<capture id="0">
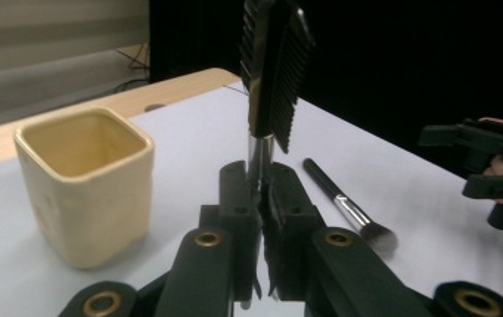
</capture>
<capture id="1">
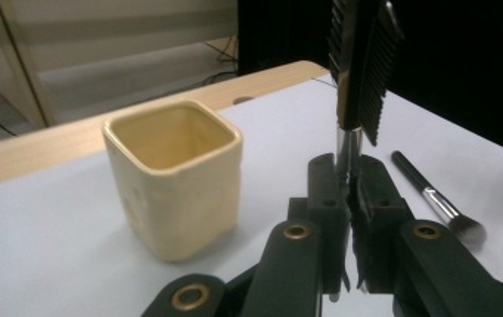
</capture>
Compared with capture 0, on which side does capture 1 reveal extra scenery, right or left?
left

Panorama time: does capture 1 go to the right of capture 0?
no

